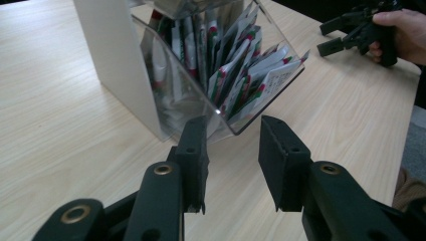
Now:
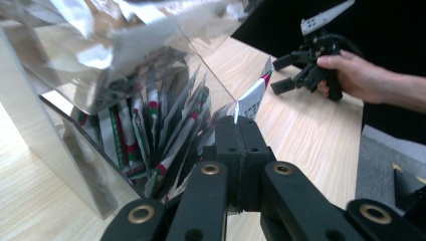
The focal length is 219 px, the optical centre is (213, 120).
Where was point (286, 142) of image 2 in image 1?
[331, 99]
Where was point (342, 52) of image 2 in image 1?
[403, 10]
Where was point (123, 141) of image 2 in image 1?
[186, 65]
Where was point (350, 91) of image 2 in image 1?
[406, 55]
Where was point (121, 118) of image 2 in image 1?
[186, 44]
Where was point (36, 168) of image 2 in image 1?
[106, 98]
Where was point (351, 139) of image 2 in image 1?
[402, 103]
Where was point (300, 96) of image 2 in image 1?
[348, 60]
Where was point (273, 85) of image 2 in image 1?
[320, 46]
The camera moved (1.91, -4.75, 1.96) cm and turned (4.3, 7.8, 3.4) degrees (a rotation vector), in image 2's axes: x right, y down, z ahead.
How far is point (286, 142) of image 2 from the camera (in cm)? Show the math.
Match in image 1: (331, 99)
Lens distortion: small
With the camera's turn undone = (331, 99) rotated by (-4.3, -7.8, -3.4) degrees = (294, 111)
Shift in y = 111 − 142 = -31 px
Pixels from centre = 111 − 120 = -9 px
Depth = (focal length × move down − pixels from centre × move ahead) / shift = (219 × (-4.75) − (-9) × 1.96) / (-31) = (-1040.25 − (-17.64)) / (-31) = -1022.61 / (-31) = 33.0 cm
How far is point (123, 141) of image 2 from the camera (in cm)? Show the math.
Match in image 1: (186, 65)
Lens distortion: small
With the camera's turn undone = (186, 65) rotated by (-4.3, -7.8, -3.4) degrees = (153, 84)
Shift in y = 84 − 141 = -57 px
Pixels from centre = 84 − 120 = -36 px
Depth = (focal length × move down − pixels from centre × move ahead) / shift = (219 × (-4.75) − (-36) × 1.96) / (-57) = (-1040.25 − (-70.56)) / (-57) = -969.69 / (-57) = 17.0 cm
